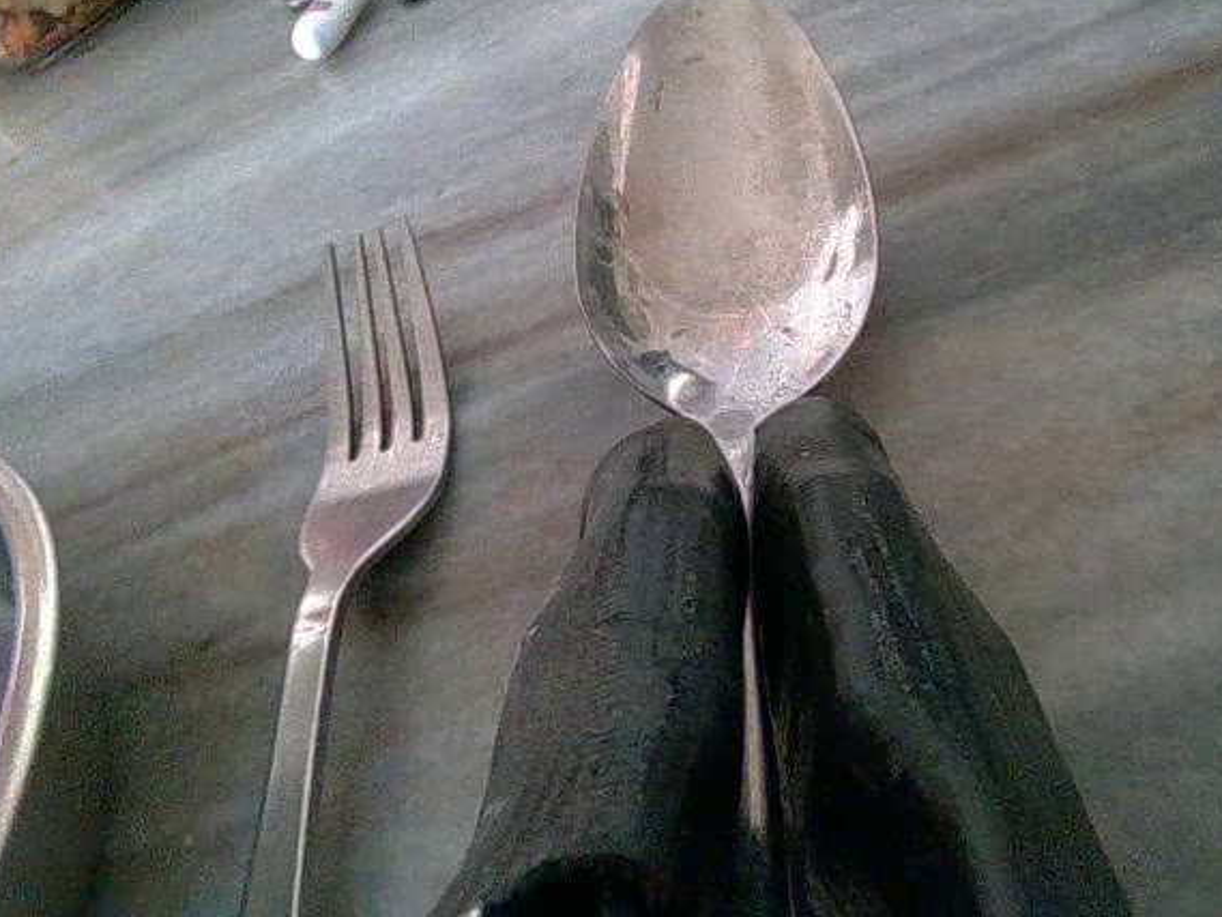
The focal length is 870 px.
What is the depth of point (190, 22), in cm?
31.5
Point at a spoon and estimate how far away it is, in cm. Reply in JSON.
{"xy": [729, 235], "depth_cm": 11.7}
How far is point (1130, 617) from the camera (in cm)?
8.4
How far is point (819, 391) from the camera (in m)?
0.12
